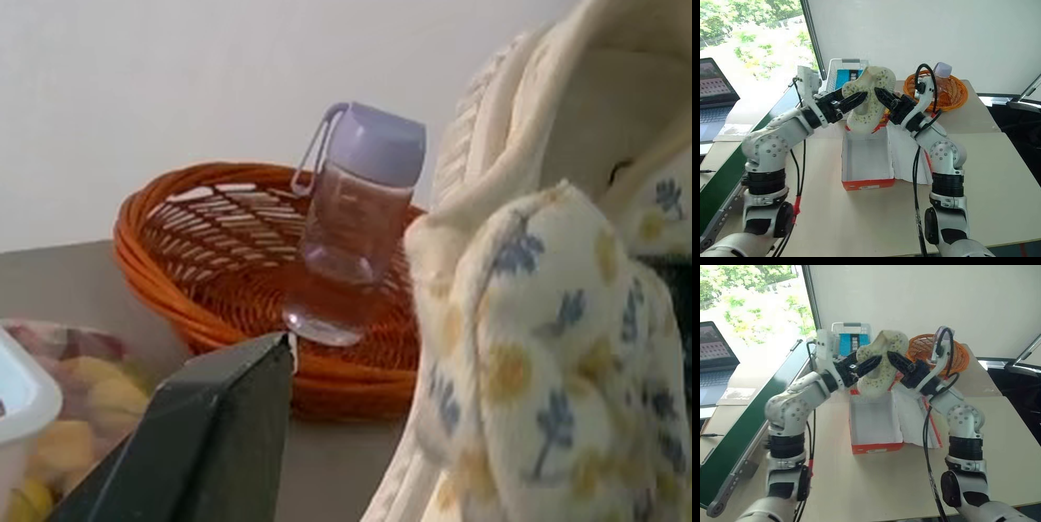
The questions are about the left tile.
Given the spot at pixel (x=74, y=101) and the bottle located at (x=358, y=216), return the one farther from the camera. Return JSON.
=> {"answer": "spot at pixel (x=74, y=101)"}
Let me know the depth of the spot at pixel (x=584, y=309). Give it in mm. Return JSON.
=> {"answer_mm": 89}
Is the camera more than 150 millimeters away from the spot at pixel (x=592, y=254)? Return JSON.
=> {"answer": false}
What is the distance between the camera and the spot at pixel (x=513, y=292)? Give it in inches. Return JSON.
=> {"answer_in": 3}
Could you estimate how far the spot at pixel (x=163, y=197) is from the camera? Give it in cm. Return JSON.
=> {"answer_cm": 56}
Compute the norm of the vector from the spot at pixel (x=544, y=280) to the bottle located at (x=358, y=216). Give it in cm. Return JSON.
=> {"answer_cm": 45}
